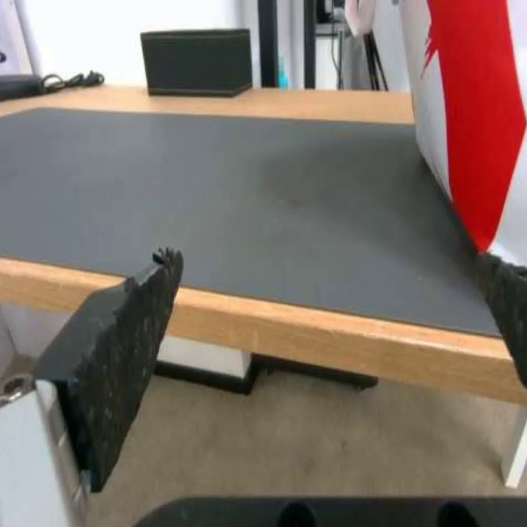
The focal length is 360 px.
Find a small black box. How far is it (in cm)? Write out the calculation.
Position in the image: (189, 63)
Endpoints: (144, 64), (250, 62)
Span in pixels = √((250 − 144)² + (64 − 62)²) = 106 px
Real span ≈ 22.5 cm
Depth = focal length × real span / span in pixels = 360 × 22.5 / 106 = 76.4 cm
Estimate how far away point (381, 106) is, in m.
0.655
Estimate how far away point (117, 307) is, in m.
0.090
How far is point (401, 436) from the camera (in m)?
1.091
